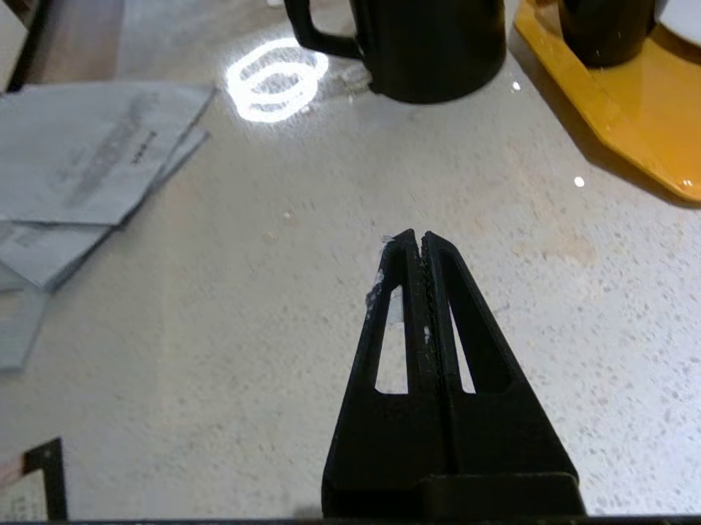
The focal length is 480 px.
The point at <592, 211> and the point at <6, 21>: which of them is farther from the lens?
It would be the point at <6, 21>.
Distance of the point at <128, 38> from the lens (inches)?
I'd say 96.6 inches.
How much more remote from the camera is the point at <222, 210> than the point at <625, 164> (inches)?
About 3.1 inches further away.
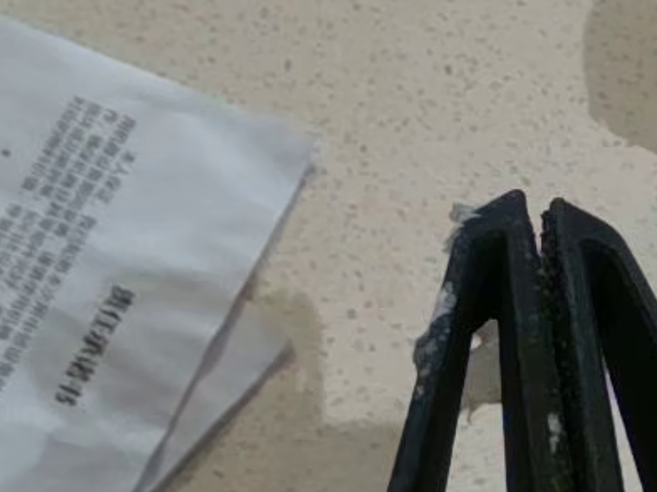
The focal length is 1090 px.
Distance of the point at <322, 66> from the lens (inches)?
I'd say 17.0 inches.
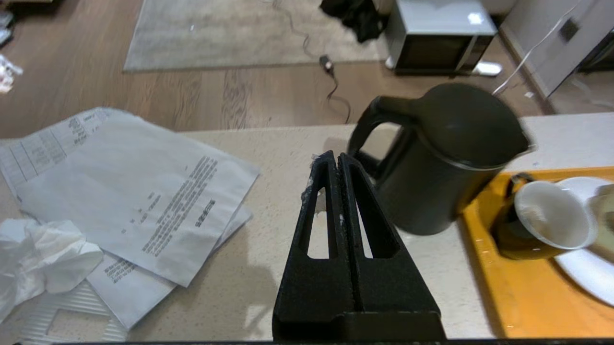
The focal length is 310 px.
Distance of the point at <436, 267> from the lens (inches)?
I'd say 17.2 inches.
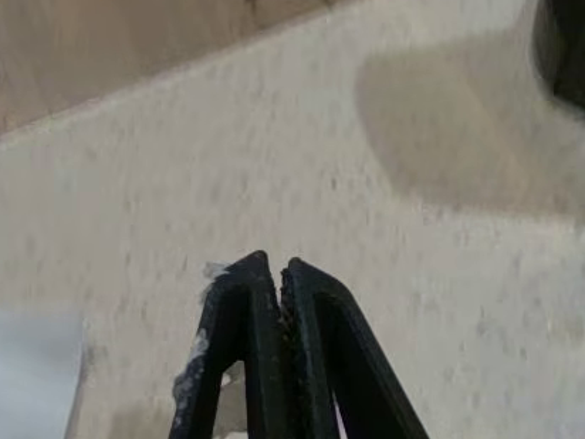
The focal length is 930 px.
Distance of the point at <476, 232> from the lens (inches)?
I'd say 11.3 inches.
